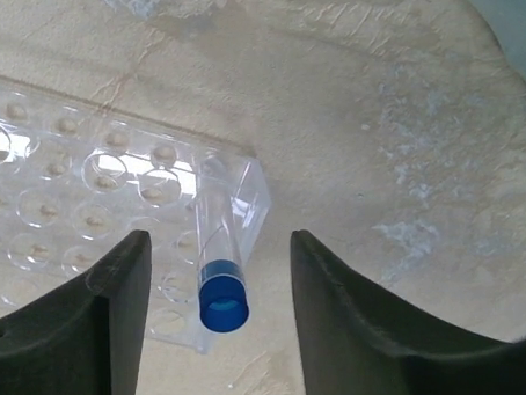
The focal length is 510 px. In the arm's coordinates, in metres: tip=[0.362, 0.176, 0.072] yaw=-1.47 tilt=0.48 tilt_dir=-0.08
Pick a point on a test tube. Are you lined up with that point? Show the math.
Test tube: pixel (225, 311)
Spot straight below the gripper: (220, 240)
Error right in the picture ≈ -0.001 m
Error up in the picture ≈ -0.006 m
Picture right, in the arm's axes = (cos(yaw), sin(yaw)) = (cos(-1.47), sin(-1.47)) = (0.101, -0.995)
Picture up, in the arm's axes = (-sin(yaw), cos(yaw)) = (0.995, 0.101)
Move = error right × picture right + error up × picture up = -0.001 × (0.101, -0.995) + (-0.006) × (0.995, 0.101) = (-0.006, 0.000) m
New position = tip + move = (0.362, 0.176) + (-0.006, 0.000) = (0.356, 0.176) m
Length of the move = √((-0.006)² + 0.000²) = 0.006 m
Lined up (within 0.02 m)? 0.006 < 0.02, so yes
